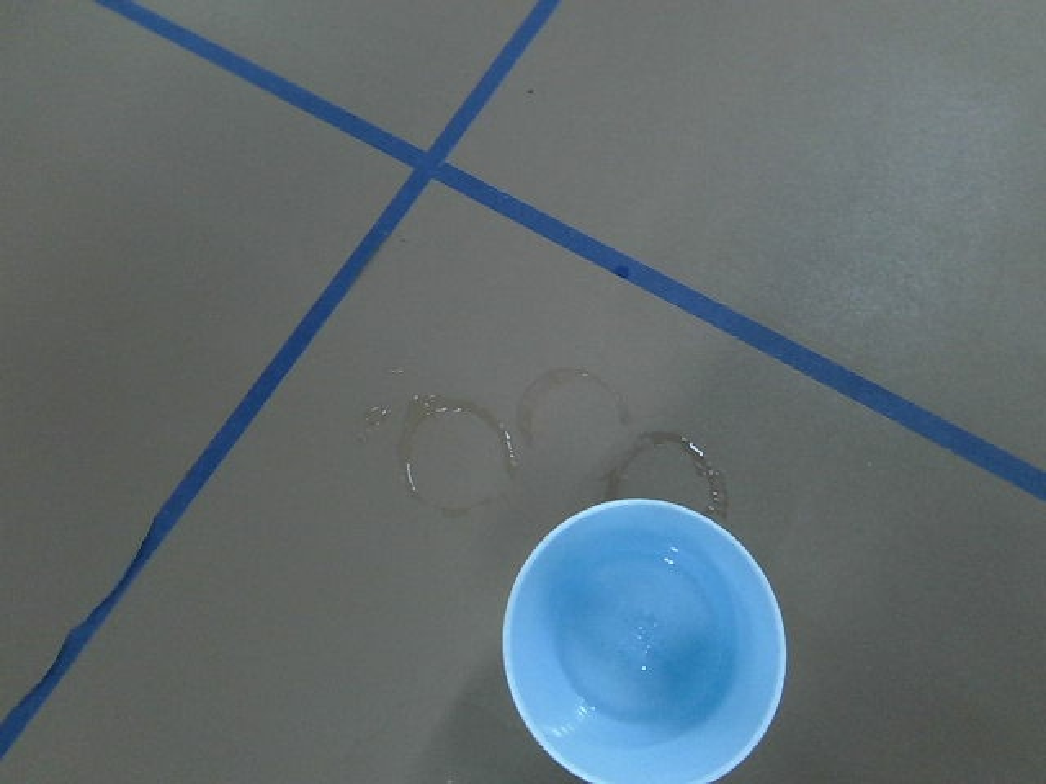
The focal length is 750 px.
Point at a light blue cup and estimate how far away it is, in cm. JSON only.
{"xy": [644, 629], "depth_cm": 28.0}
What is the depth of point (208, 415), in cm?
33.3
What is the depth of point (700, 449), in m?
0.30
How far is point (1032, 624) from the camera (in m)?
0.27
